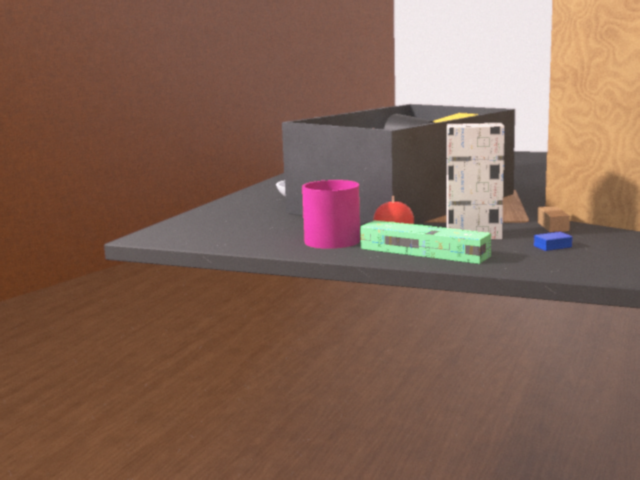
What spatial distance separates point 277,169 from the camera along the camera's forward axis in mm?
5745

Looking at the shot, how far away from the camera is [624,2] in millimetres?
1305

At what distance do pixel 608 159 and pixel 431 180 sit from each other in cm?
29.4

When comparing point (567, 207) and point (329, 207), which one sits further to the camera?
point (567, 207)

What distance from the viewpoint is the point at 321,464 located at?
2.50m

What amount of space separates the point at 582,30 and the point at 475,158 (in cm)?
28.5

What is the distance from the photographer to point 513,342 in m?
3.38

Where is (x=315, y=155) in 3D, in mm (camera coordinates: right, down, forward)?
(-8, -151, 1499)

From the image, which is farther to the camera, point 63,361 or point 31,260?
point 31,260

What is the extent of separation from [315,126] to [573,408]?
68.56 inches

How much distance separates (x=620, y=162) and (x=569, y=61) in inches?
7.41

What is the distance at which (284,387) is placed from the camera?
3040 mm

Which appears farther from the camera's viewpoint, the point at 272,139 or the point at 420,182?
the point at 272,139

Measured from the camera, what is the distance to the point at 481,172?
1.32m

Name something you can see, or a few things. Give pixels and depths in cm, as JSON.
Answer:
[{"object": "block", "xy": [553, 241], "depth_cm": 126.7}, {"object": "box", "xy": [553, 219], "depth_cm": 137.1}]

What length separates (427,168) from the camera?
1451 millimetres

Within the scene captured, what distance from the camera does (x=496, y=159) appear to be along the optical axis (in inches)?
51.71

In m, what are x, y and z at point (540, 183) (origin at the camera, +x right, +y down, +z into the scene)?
(0.470, -0.120, 1.782)
